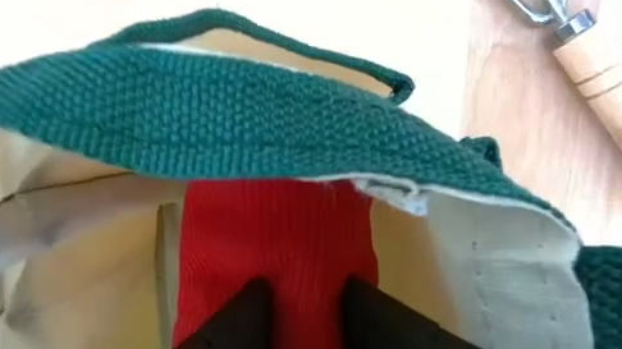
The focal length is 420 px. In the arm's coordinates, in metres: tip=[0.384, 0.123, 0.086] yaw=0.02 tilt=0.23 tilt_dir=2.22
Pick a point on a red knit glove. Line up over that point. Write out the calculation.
Red knit glove: at (278, 229)
Spot straight below the gripper: (299, 291)
Gap right in the image ~ -0.005 m
Gap up in the image ~ 0.019 m
Image right, in the arm's axes = (cos(yaw), sin(yaw)) = (cos(0.02), sin(0.02)) = (1.000, 0.020)
Image up, in the arm's axes = (-sin(yaw), cos(yaw)) = (-0.020, 1.000)
Move = gap right * image right + gap up * image up = -0.005 * (1.000, 0.020) + 0.019 * (-0.020, 1.000) = (-0.005, 0.019) m
Target = tip + move = (0.384, 0.123) + (-0.005, 0.019) = (0.379, 0.142) m
Distance to move = sqrt((-0.005)**2 + 0.019**2) = 0.01965 m
Lined up to begin with (within 0.02 m)? 0.01965 < 0.02, so yes
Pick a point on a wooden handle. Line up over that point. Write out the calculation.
Wooden handle: at (588, 56)
Spot straight below the gripper: (299, 291)
Gap right in the image ~ 0.105 m
Gap up in the image ~ 0.072 m
Image right, in the arm's axes = (cos(yaw), sin(yaw)) = (cos(0.02), sin(0.02)) = (1.000, 0.020)
Image up, in the arm's axes = (-sin(yaw), cos(yaw)) = (-0.020, 1.000)
Move = gap right * image right + gap up * image up = 0.105 * (1.000, 0.020) + 0.072 * (-0.020, 1.000) = (0.104, 0.074) m
Target = tip + move = (0.384, 0.123) + (0.104, 0.074) = (0.488, 0.197) m
Distance to move = sqrt(0.104**2 + 0.074**2) = 0.128 m
Lined up to begin with (within 0.02 m)? 0.128 >= 0.02, so no
